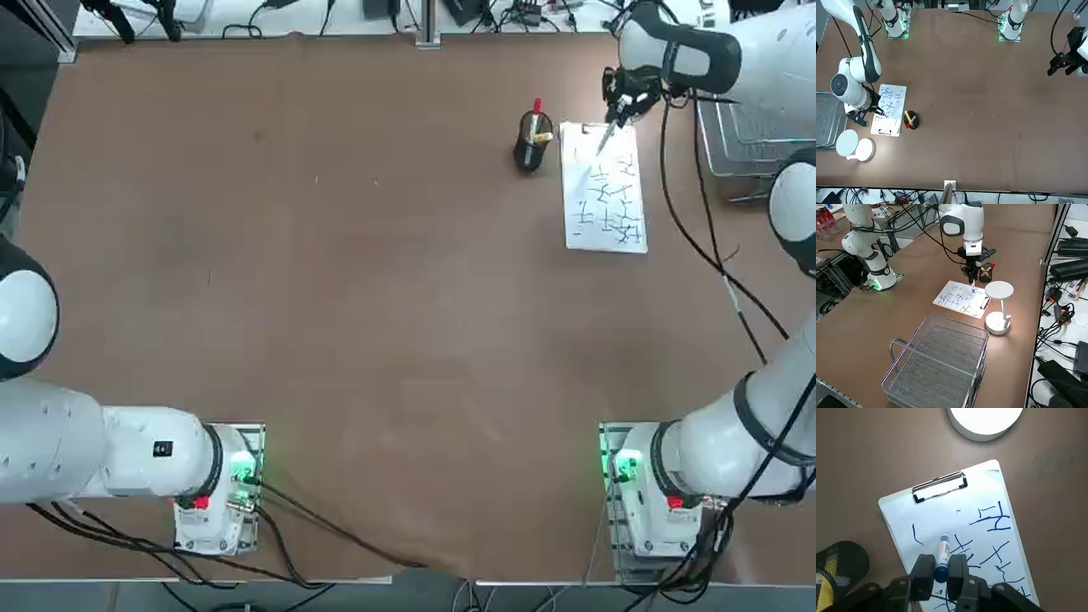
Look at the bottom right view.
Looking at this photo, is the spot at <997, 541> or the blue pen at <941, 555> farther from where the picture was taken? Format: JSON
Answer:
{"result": "spot at <997, 541>"}
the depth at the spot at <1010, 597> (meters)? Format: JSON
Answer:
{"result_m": 0.088}
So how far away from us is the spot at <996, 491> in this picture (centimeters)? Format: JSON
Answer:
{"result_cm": 29.1}
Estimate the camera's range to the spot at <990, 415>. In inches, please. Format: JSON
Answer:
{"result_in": 9.8}
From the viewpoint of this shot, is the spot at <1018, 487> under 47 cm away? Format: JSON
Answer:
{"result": true}
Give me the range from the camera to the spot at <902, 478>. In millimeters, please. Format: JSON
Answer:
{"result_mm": 285}
